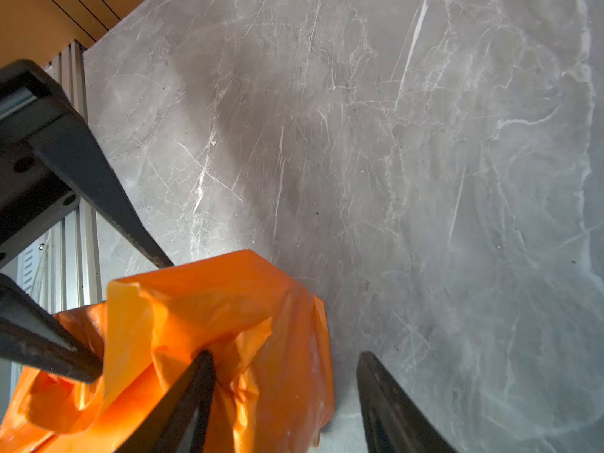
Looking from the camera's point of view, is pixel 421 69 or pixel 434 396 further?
pixel 421 69

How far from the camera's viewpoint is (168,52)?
1.283ft

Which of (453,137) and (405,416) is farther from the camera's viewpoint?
(453,137)

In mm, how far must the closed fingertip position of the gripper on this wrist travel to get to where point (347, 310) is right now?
125

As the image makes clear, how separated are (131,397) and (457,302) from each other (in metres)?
0.205

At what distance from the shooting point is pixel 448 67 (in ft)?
0.813

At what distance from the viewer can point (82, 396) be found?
0.104 metres

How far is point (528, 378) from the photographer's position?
174 millimetres

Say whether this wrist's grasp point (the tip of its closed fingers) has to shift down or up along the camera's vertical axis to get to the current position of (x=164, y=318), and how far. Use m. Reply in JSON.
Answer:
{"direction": "up", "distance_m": 0.019}

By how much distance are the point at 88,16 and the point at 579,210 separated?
2.647 ft

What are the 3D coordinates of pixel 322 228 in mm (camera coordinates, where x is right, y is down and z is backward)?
(18, 2, -238)

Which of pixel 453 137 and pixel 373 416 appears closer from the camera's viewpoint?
pixel 373 416

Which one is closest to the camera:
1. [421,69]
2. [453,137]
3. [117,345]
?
[117,345]

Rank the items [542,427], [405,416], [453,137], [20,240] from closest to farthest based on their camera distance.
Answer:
[405,416]
[20,240]
[542,427]
[453,137]

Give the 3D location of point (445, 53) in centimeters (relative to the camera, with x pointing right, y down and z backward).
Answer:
(13.7, -15.6, -25.3)

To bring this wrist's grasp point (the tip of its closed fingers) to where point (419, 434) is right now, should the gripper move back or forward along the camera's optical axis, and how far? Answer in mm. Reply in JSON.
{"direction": "back", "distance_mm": 34}

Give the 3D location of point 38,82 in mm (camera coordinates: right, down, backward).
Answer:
(-110, -56, -97)

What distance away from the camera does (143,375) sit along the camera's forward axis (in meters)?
0.095

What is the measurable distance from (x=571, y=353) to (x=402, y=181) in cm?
14.7

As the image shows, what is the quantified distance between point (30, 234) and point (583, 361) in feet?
1.066

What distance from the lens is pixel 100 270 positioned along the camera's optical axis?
0.305 m

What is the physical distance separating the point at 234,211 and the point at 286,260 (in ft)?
0.262

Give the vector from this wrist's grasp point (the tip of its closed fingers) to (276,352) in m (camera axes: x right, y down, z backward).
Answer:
(-0.004, -0.002, -0.005)

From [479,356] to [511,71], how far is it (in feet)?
0.725

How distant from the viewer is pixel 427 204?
219 millimetres

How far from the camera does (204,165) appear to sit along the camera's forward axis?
30.1 centimetres

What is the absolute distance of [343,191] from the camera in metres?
0.242
